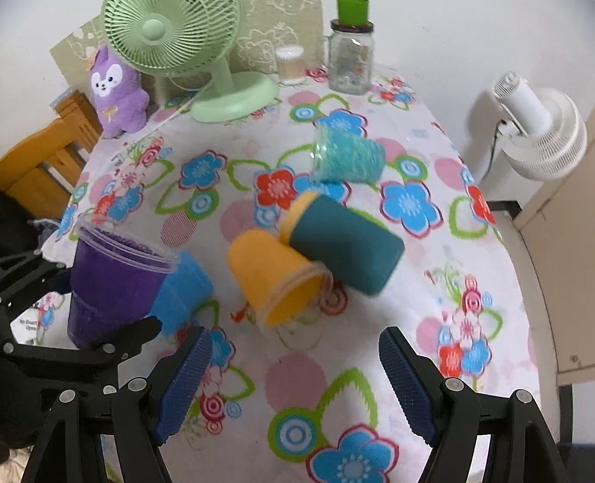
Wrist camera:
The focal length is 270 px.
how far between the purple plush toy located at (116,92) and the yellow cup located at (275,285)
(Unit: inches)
~20.1 inches
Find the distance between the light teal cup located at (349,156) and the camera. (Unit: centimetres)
~27.9 centimetres
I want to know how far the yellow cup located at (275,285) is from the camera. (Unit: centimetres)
~19.9 centimetres
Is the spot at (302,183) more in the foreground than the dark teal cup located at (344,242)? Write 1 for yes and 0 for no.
0
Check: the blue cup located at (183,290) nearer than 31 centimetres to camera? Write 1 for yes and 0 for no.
1
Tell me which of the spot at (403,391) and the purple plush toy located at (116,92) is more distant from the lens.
The purple plush toy located at (116,92)
